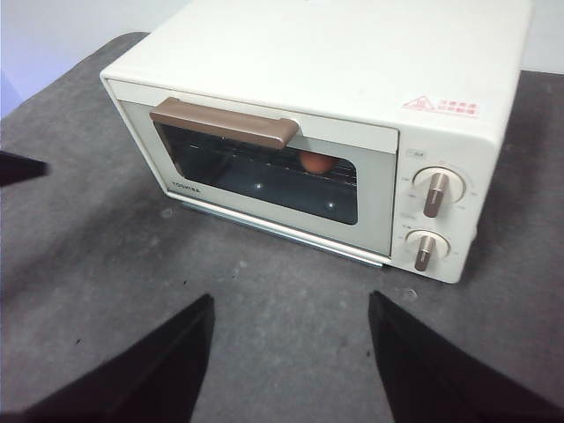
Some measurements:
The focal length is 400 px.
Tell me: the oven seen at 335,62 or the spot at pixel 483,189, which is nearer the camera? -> spot at pixel 483,189
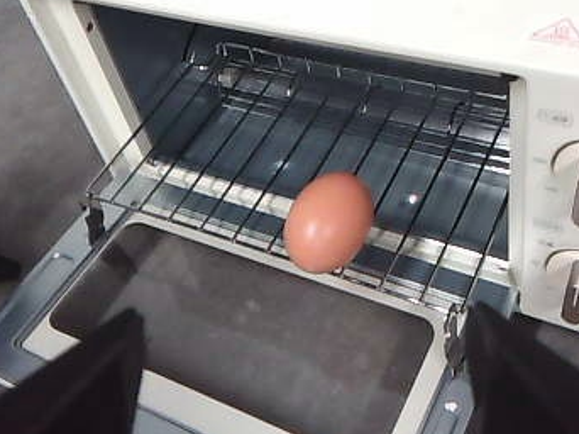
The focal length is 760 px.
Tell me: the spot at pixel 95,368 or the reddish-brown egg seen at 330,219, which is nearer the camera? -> spot at pixel 95,368
